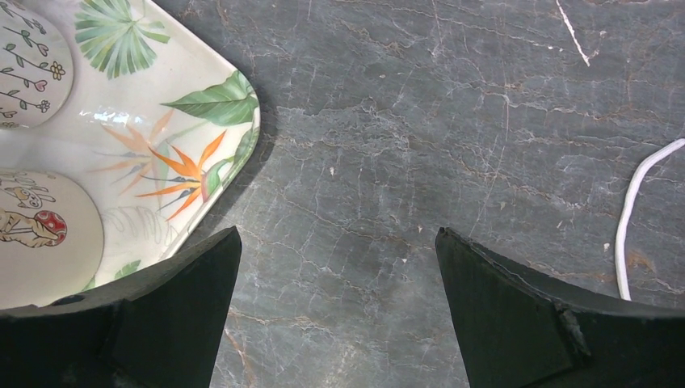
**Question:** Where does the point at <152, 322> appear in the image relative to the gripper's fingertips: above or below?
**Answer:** below

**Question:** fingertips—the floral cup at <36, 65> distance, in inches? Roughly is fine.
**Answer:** roughly 9in

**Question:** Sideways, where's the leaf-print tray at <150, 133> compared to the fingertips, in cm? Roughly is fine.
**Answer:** 14cm to the left

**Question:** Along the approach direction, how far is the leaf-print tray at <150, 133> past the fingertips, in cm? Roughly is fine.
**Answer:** roughly 11cm

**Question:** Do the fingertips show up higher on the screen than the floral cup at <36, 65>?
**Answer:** no

